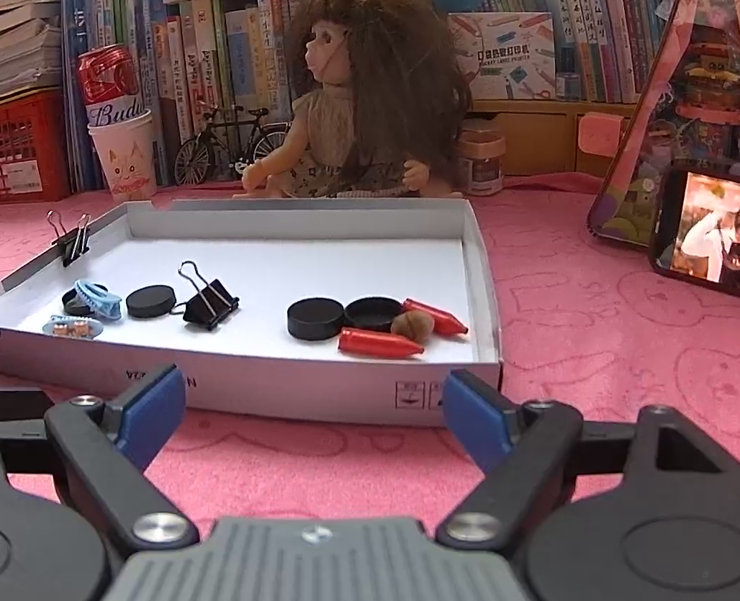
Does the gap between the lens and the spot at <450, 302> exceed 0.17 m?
yes
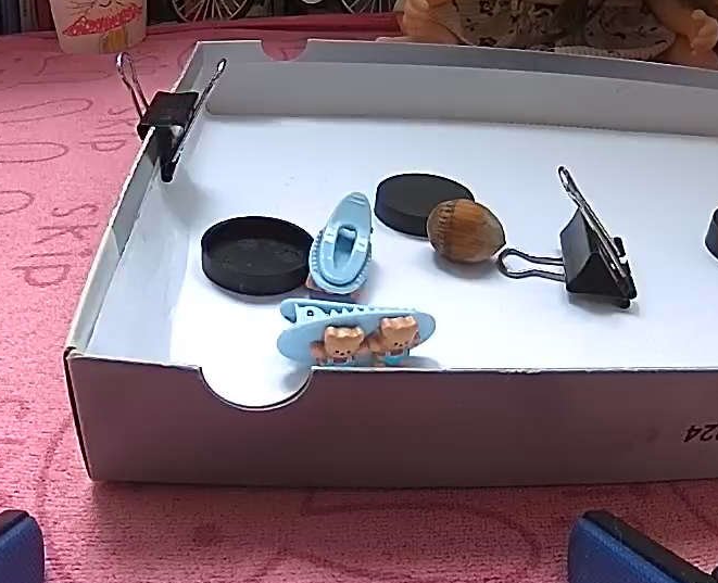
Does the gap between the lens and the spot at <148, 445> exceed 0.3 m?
no
